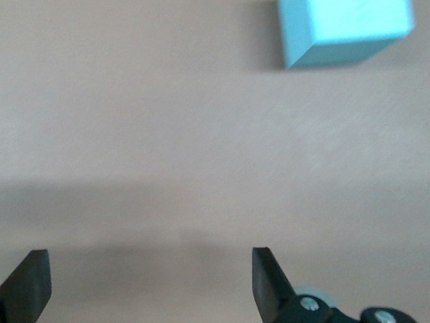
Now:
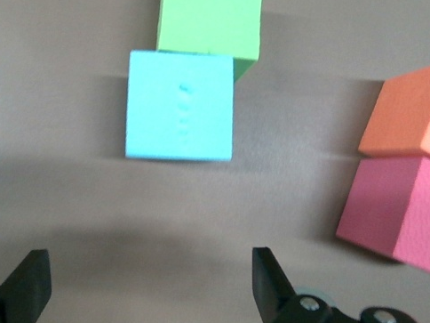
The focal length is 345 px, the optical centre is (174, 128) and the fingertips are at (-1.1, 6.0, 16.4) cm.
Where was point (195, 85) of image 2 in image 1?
out of view
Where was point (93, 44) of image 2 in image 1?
out of view
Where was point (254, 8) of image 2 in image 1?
out of view
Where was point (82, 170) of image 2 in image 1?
[248, 87]
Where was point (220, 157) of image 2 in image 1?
[400, 31]
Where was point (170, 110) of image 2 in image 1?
out of view
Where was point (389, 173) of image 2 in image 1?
out of view
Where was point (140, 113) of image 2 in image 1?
[324, 4]
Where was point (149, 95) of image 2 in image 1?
out of view
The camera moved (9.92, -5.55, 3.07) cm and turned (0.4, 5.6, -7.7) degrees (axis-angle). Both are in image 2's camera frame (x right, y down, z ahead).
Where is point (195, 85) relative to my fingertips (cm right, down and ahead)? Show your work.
In image 1: out of view, so can't triangulate
Depth ~ 19.3 cm
Right of the camera = (x - centre x) * depth / focal length = (195 - 174) * 19.3 / 345 = 1.2 cm
Down from the camera = (y - centre y) * depth / focal length = (85 - 128) * 19.3 / 345 = -2.4 cm
Offset = (right, down, depth) - fingertips = (1.2, -2.4, 19.3) - (-1.1, 6.0, 16.4) = (2.3, -8.4, 2.9) cm
Between the fingers? no
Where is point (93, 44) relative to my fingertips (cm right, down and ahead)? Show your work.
In image 1: out of view, so can't triangulate
Depth ~ 25.6 cm
Right of the camera = (x - centre x) * depth / focal length = (93 - 174) * 25.6 / 345 = -6.0 cm
Down from the camera = (y - centre y) * depth / focal length = (44 - 128) * 25.6 / 345 = -6.2 cm
Offset = (right, down, depth) - fingertips = (-6.0, -6.2, 25.6) - (-1.1, 6.0, 16.4) = (-4.9, -12.2, 9.2) cm
Between the fingers? no
